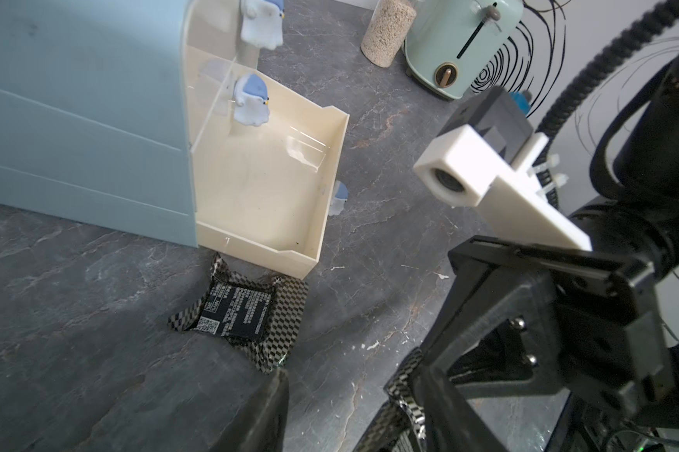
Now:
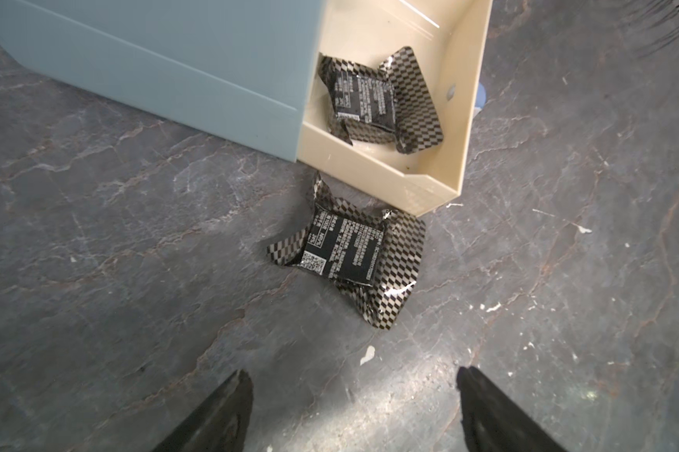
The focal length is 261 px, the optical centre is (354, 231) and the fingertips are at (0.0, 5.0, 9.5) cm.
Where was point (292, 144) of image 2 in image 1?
[192, 236]
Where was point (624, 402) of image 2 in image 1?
[488, 409]
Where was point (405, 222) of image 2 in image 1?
[291, 285]
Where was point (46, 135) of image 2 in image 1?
out of view
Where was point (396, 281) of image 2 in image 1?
[282, 332]
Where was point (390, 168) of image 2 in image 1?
[267, 247]
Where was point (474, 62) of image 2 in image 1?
[333, 171]
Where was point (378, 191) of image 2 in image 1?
[267, 264]
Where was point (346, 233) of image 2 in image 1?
[238, 298]
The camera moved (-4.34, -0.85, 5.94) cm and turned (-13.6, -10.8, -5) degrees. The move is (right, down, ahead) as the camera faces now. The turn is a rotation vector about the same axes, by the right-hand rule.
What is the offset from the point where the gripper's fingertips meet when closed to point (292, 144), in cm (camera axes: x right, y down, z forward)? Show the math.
Same point in image 1: (192, 236)
Lens distortion: small
With the camera's turn undone = (192, 236) rotated by (13.6, 10.8, 5) degrees = (253, 164)
Shift in x = 253 - 292 = -39 px
Pixels from centre = 253 - 354 = -101 px
Depth = (focal length · move right - pixels from centre · move ahead) / shift = (261 · (-4.34) - (-101) · 5.94) / (-39) = (-1132.74 - (-599.94)) / (-39) = -532.8 / (-39) = 13.7 cm
Right of the camera ≈ -3.2 cm
Down from the camera ≈ -4.2 cm
From the fingertips = (right, down, depth) - fingertips = (-3.2, -4.2, 13.7) - (0.0, 5.0, 9.5) = (-3.2, -9.2, 4.2) cm
Between the fingers? no
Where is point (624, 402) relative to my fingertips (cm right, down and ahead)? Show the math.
Same point in image 1: (488, 409)
Lens distortion: small
With the camera's turn undone = (488, 409) rotated by (13.6, 10.8, 5) degrees = (520, 355)
Shift in x = 520 - 624 = -104 px
Pixels from centre = 520 - 354 = 166 px
Depth = (focal length · move right - pixels from centre · move ahead) / shift = (261 · (-4.34) - 166 · 5.94) / (-104) = (-1132.74 - 986.04) / (-104) = -2118.78 / (-104) = 20.4 cm
Right of the camera ≈ 21.2 cm
Down from the camera ≈ 12.6 cm
From the fingertips = (right, down, depth) - fingertips = (21.2, 12.6, 20.4) - (0.0, 5.0, 9.5) = (21.2, 7.6, 10.9) cm
Between the fingers? no
